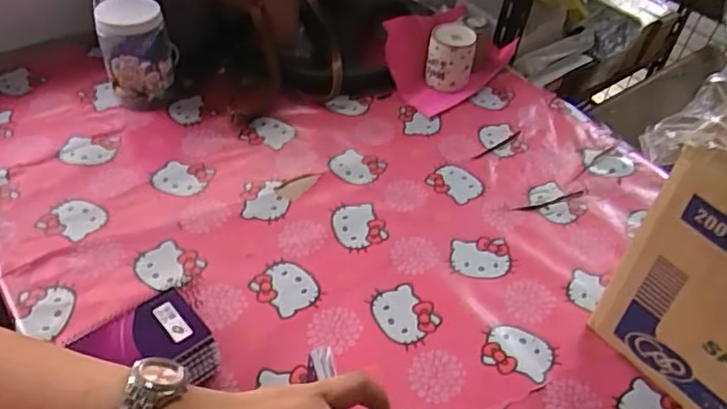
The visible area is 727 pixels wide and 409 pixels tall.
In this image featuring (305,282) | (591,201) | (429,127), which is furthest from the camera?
(429,127)

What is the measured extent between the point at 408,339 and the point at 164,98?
1.949 ft

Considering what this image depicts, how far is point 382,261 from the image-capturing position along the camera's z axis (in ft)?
2.601

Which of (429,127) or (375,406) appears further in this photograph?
(429,127)

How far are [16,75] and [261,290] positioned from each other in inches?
24.77

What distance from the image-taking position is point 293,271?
770mm

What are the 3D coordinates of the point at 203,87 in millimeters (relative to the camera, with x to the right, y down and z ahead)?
(-286, -209, 1072)

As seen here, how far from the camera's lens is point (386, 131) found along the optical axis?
3.248 ft

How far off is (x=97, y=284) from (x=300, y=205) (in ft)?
0.925

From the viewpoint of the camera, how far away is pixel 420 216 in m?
0.853

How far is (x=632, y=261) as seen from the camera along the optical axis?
0.645m

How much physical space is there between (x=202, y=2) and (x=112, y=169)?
0.315m

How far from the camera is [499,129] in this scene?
1.010m

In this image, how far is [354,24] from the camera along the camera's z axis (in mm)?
1093

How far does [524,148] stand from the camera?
97.3 centimetres

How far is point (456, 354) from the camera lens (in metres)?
0.707

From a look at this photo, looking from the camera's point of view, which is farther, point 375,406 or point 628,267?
point 628,267

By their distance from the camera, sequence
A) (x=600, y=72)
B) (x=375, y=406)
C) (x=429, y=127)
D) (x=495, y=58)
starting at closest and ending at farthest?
(x=375, y=406)
(x=429, y=127)
(x=495, y=58)
(x=600, y=72)

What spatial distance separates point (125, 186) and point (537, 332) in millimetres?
598

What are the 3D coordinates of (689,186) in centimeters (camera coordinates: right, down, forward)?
(29.1, -1.6, 53.7)

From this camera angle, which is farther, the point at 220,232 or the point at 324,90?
the point at 324,90

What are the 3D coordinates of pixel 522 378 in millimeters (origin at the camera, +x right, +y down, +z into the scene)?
(181, 197, 684)

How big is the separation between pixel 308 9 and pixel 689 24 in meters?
1.207
